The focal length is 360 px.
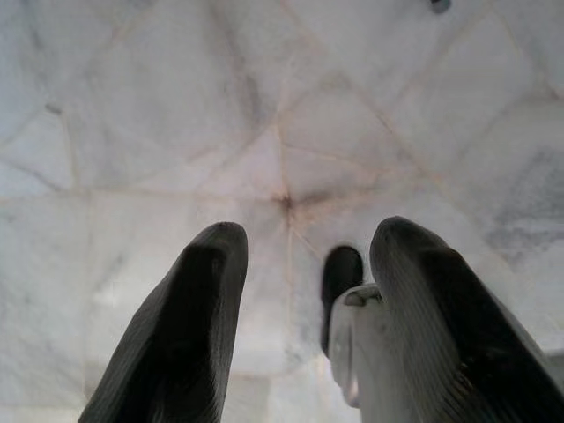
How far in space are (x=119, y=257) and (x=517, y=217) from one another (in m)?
0.730

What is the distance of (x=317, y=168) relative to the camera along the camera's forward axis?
2.122 feet

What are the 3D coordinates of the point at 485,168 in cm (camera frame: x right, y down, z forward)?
(35.5, -7.9, 63.3)

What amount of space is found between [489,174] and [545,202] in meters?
0.110

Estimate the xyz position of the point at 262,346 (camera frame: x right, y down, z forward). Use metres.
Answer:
(-0.042, 0.245, 0.659)

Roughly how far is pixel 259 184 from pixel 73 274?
396 millimetres

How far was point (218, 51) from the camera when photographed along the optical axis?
0.654 metres

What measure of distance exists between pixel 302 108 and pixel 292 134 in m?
0.050

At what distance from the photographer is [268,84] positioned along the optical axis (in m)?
0.649

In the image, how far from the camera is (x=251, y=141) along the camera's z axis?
65.3 centimetres

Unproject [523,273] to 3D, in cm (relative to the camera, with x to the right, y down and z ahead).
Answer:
(42.4, 10.7, 63.4)

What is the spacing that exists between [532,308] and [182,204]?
656mm

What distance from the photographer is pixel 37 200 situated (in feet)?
2.245

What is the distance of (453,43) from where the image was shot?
632mm

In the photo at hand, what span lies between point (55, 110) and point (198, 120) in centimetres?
28.1

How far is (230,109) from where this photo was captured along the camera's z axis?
25.76 inches

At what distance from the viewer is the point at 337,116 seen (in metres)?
0.643

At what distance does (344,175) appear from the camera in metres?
0.644
